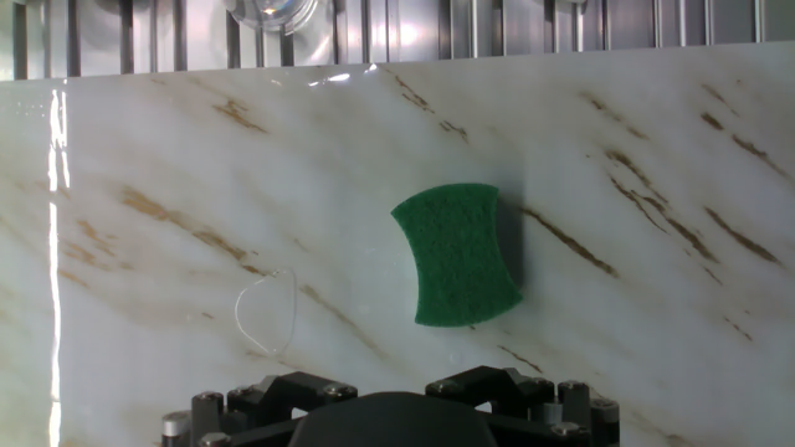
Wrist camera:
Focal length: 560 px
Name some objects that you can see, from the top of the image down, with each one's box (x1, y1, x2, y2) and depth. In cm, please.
1. metal dish rack: [0, 0, 795, 81], 42.1 cm
2. green sponge: [391, 184, 522, 327], 39.5 cm

